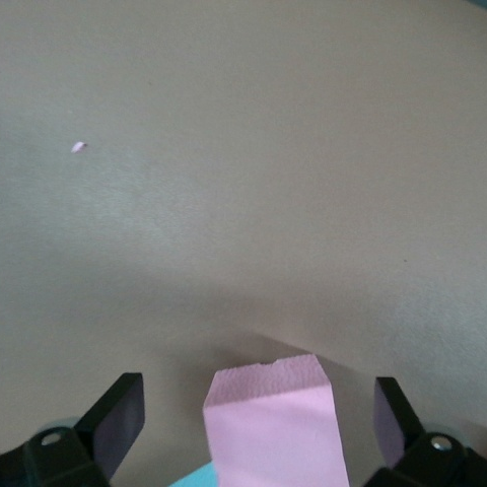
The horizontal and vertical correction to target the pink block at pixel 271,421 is 5mm right and 17mm down.
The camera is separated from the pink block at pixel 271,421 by 177mm.
